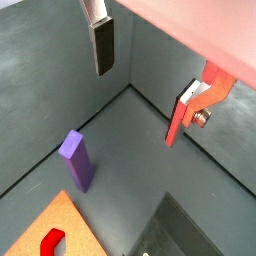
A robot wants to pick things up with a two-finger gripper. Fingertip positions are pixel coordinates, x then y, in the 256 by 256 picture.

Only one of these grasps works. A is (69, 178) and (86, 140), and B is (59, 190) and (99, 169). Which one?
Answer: A

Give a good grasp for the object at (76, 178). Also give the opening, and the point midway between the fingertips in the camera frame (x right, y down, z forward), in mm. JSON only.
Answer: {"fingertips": [[57, 165], [95, 149]], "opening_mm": 59, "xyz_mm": [-75, 33, 242]}

